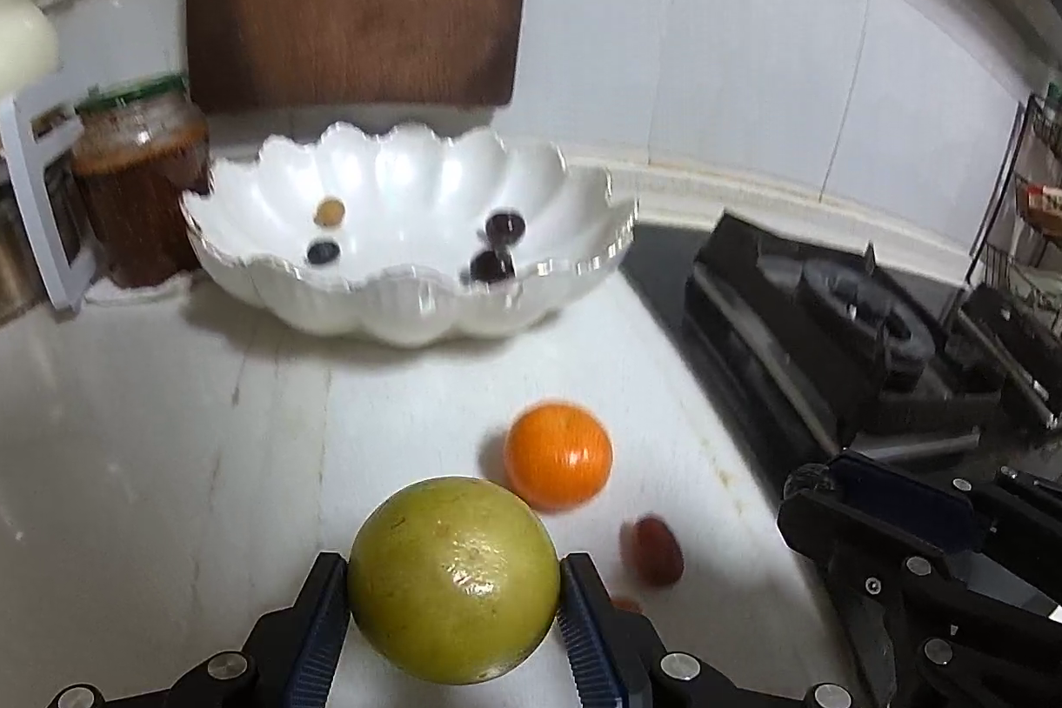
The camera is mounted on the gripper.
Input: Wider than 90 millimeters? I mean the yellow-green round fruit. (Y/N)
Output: N
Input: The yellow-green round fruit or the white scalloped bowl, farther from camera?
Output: the white scalloped bowl
